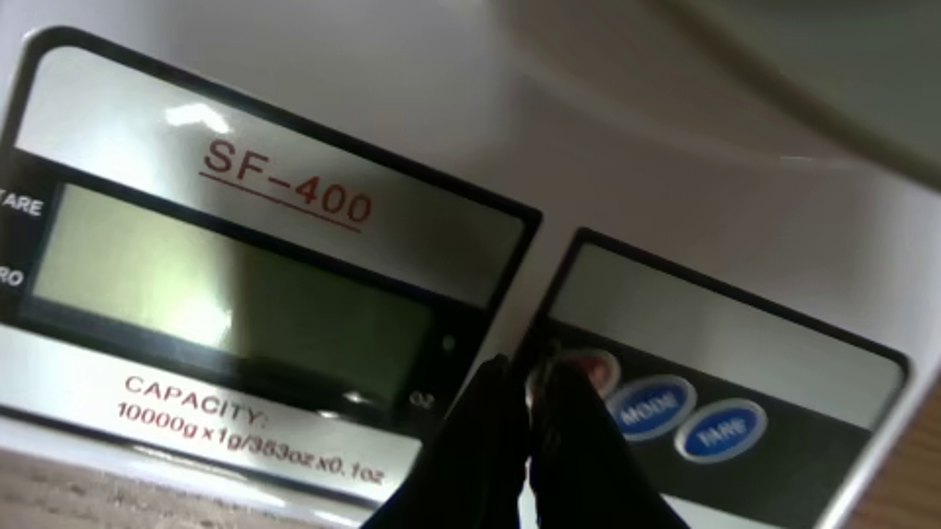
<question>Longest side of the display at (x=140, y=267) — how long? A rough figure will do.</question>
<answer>~5 centimeters</answer>
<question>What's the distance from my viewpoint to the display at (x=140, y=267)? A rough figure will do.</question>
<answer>~9 centimeters</answer>
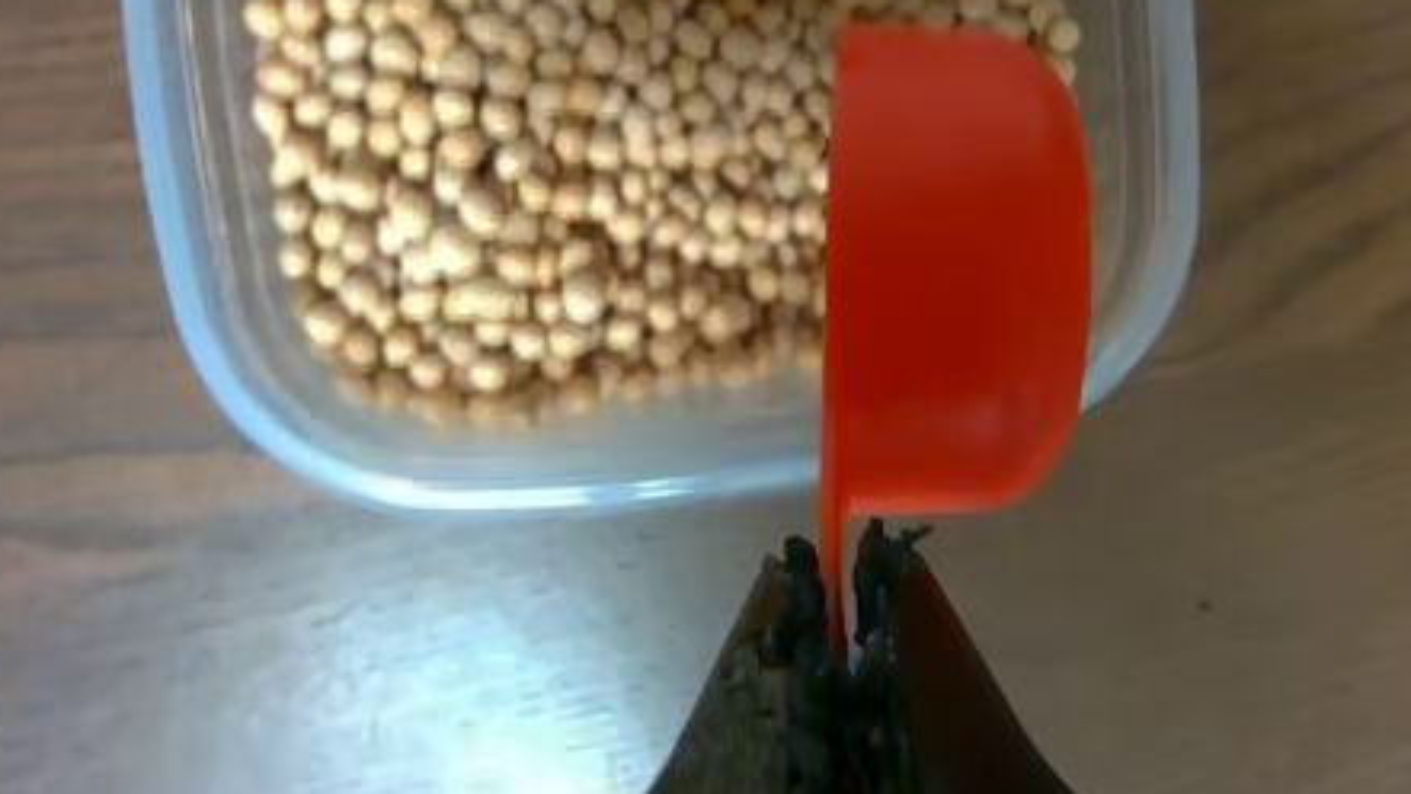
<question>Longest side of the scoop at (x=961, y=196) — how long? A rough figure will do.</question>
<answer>~5 centimeters</answer>
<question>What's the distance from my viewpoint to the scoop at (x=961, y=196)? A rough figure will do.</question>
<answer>~10 centimeters</answer>
